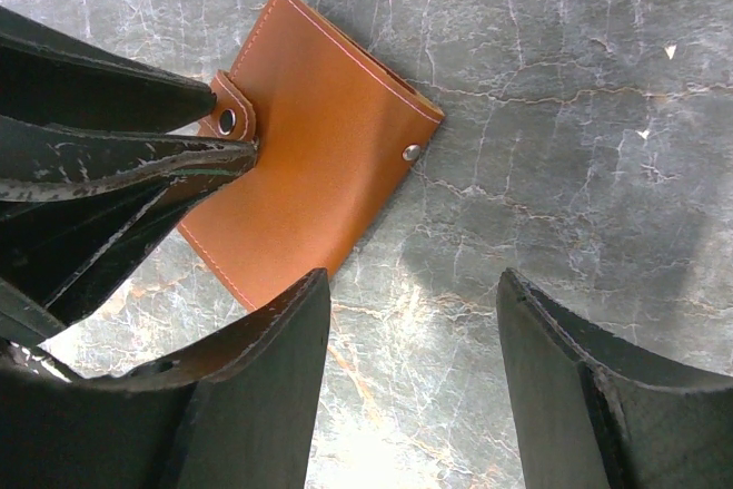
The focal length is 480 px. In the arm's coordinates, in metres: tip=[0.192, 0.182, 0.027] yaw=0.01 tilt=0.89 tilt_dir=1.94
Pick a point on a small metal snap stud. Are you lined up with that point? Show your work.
Small metal snap stud: pixel (412, 152)
Where the gripper would land if lowered straight down: (439, 266)
Error right in the picture ≈ -0.007 m
Error up in the picture ≈ 0.039 m
Picture right, in the arm's axes = (cos(yaw), sin(yaw)) = (cos(0.01), sin(0.01)) = (1.000, 0.010)
Picture up, in the arm's axes = (-sin(yaw), cos(yaw)) = (-0.010, 1.000)
Move = error right · picture right + error up · picture up = -0.007 · (1.000, 0.010) + 0.039 · (-0.010, 1.000) = (-0.007, 0.039) m
Target = tip + move = (0.192, 0.182) + (-0.007, 0.039) = (0.185, 0.221) m
Length of the move = √((-0.007)² + 0.039²) = 0.040 m
Lined up (within 0.02 m)? 0.040 ≥ 0.02, so no
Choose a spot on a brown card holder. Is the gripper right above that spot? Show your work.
Brown card holder: pixel (339, 121)
Where the gripper would land if lowered straight down: (439, 266)
Error right in the picture ≈ -0.031 m
Error up in the picture ≈ 0.050 m
Picture right, in the arm's axes = (cos(yaw), sin(yaw)) = (cos(0.01), sin(0.01)) = (1.000, 0.010)
Picture up, in the arm's axes = (-sin(yaw), cos(yaw)) = (-0.010, 1.000)
Move = error right · picture right + error up · picture up = -0.031 · (1.000, 0.010) + 0.050 · (-0.010, 1.000) = (-0.032, 0.050) m
Target = tip + move = (0.192, 0.182) + (-0.032, 0.050) = (0.160, 0.232) m
Length of the move = √((-0.032)² + 0.050²) = 0.059 m
Lined up (within 0.02 m)? 0.059 ≥ 0.02, so no
